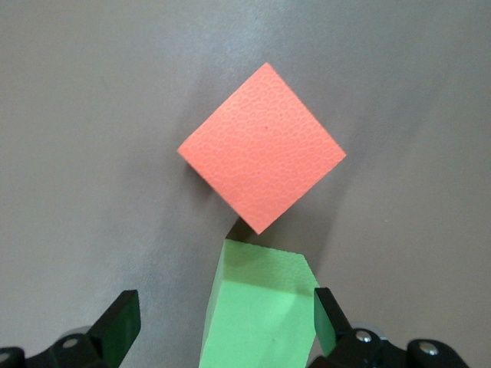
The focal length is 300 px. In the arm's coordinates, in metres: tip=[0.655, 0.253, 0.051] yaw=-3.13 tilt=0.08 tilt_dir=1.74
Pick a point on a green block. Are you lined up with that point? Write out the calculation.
Green block: at (259, 313)
Spot straight below the gripper: (227, 293)
Error right in the image: about 0.017 m
Error up in the image: about -0.007 m
Image right, in the arm's axes = (cos(yaw), sin(yaw)) = (cos(-3.13), sin(-3.13)) = (-1.000, -0.012)
Image up, in the arm's axes = (-sin(yaw), cos(yaw)) = (0.012, -1.000)
Move = error right * image right + error up * image up = 0.017 * (-1.000, -0.012) + (-0.007) * (0.012, -1.000) = (-0.017, 0.007) m
Goal = tip + move = (0.655, 0.253) + (-0.017, 0.007) = (0.638, 0.260) m
Length of the move = sqrt((-0.017)^2 + 0.007^2) = 0.018 m
Lined up (within 0.02 m)? 0.018 < 0.02, so yes
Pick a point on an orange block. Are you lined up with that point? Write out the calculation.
Orange block: at (261, 149)
Spot straight below the gripper: (227, 293)
Error right in the image: about 0.019 m
Error up in the image: about 0.079 m
Image right, in the arm's axes = (cos(yaw), sin(yaw)) = (cos(-3.13), sin(-3.13)) = (-1.000, -0.012)
Image up, in the arm's axes = (-sin(yaw), cos(yaw)) = (0.012, -1.000)
Move = error right * image right + error up * image up = 0.019 * (-1.000, -0.012) + 0.079 * (0.012, -1.000) = (-0.018, -0.079) m
Goal = tip + move = (0.655, 0.253) + (-0.018, -0.079) = (0.637, 0.174) m
Length of the move = sqrt((-0.018)^2 + (-0.079)^2) = 0.081 m
Lined up (within 0.02 m)? 0.081 >= 0.02, so no
